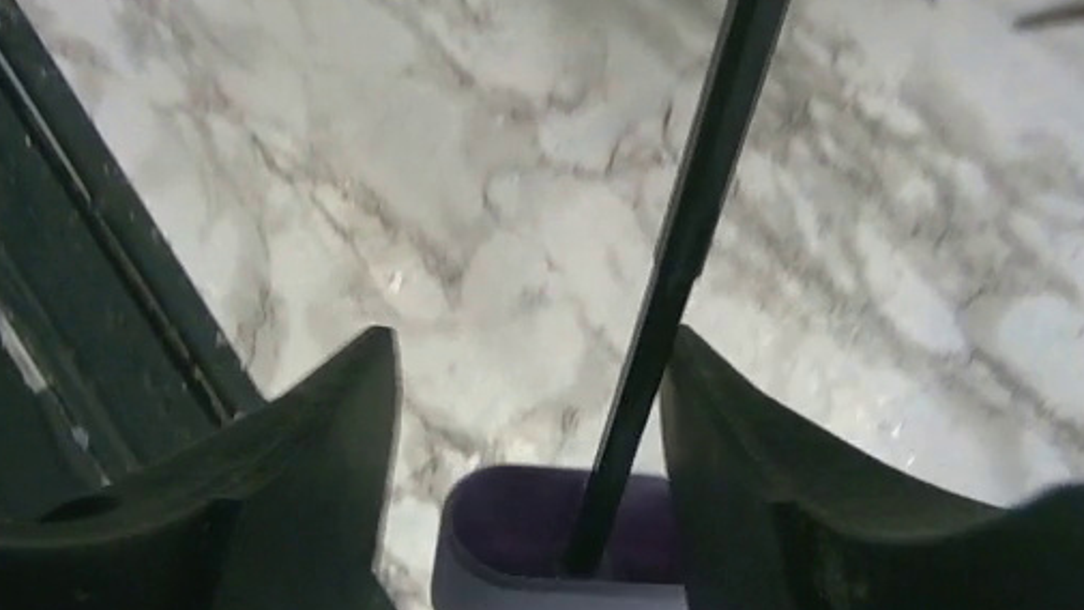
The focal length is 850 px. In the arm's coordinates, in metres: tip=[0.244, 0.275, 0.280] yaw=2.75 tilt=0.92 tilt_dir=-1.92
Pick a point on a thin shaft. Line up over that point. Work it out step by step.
Thin shaft: pixel (739, 69)
Where the gripper would land: (583, 294)
Offset right in the image ~ 0.034 m
Offset up in the image ~ 0.041 m
Image right, in the arm's axes = (cos(yaw), sin(yaw)) = (cos(2.75), sin(2.75)) = (-0.924, 0.382)
Image up, in the arm's axes = (-sin(yaw), cos(yaw)) = (-0.382, -0.924)
Move = offset right * image right + offset up * image up = 0.034 * (-0.924, 0.382) + 0.041 * (-0.382, -0.924) = (-0.047, -0.025) m
Target = tip + move = (0.244, 0.275) + (-0.047, -0.025) = (0.197, 0.250) m
Length of the move = sqrt((-0.047)**2 + (-0.025)**2) = 0.053 m
Lined up before the move (within 0.02 m)? 0.053 >= 0.02, so no
